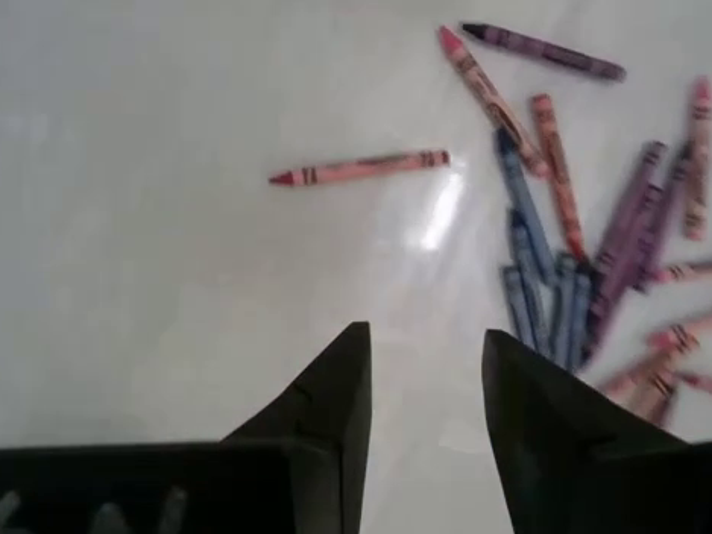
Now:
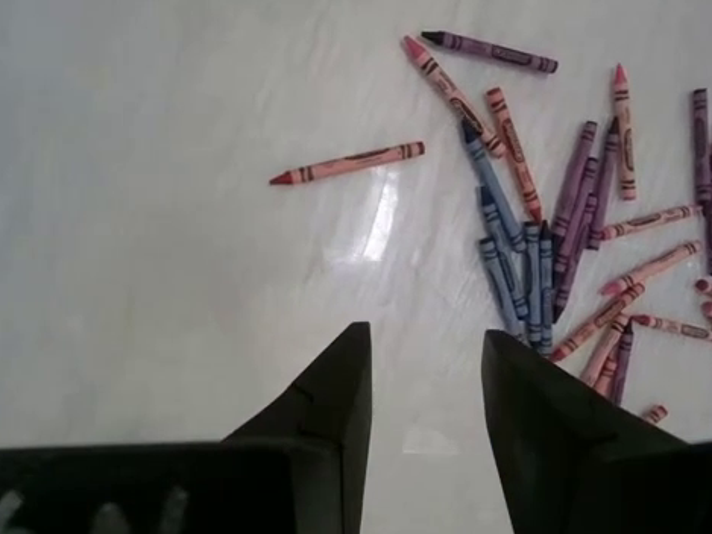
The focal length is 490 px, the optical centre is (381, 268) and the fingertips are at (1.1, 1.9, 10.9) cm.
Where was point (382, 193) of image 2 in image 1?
[396, 204]
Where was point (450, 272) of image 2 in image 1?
[466, 299]
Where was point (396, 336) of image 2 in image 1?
[405, 359]
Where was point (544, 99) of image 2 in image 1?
[603, 111]
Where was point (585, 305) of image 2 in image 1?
[622, 355]
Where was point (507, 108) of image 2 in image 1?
[555, 119]
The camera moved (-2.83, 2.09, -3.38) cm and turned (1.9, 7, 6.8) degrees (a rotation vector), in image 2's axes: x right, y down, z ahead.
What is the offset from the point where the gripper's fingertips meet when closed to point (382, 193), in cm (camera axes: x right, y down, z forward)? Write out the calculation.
Match in image 1: (396, 204)
Lens distortion: small
Without the rotation = (396, 204) rotated by (-1.9, -7, -6.8) degrees = (329, 222)
Shift in x = 329 - 382 = -53 px
Pixels from centre = 329 - 381 = -52 px
Depth = (focal length * move right - pixels from centre * move ahead) / shift = (490 * (-2.83) - (-52) * (-3.38)) / (-53) = (-1386.7 - 175.76) / (-53) = -1562.46 / (-53) = 29.5 cm
Right of the camera = (x - centre x) * depth / focal length = (382 - 381) * 29.5 / 490 = 0.1 cm
Down from the camera = (y - centre y) * depth / focal length = (193 - 268) * 29.5 / 490 = -4.5 cm
From the fingertips = (right, down, depth) - fingertips = (0.1, -4.5, 29.5) - (1.1, 1.9, 10.9) = (-1.0, -6.4, 18.6) cm
Would the fingertips close on that exact spot? no
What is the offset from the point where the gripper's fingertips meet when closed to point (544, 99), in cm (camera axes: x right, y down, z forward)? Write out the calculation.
Match in image 1: (603, 111)
Lens distortion: small
Without the rotation = (603, 111) rotated by (-1.9, -7, -6.8) degrees = (515, 115)
Shift in x = 515 - 544 = -29 px
Pixels from centre = 515 - 381 = 134 px
Depth = (focal length * move right - pixels from centre * move ahead) / shift = (490 * (-2.83) - 134 * (-3.38)) / (-29) = (-1386.7 - (-452.92)) / (-29) = -933.78 / (-29) = 32.2 cm
Right of the camera = (x - centre x) * depth / focal length = (544 - 381) * 32.2 / 490 = 10.7 cm
Down from the camera = (y - centre y) * depth / focal length = (99 - 268) * 32.2 / 490 = -11.1 cm
From the fingertips = (right, down, depth) - fingertips = (10.7, -11.1, 32.2) - (1.1, 1.9, 10.9) = (9.6, -13.0, 21.3) cm
Would the fingertips close on that exact spot? no
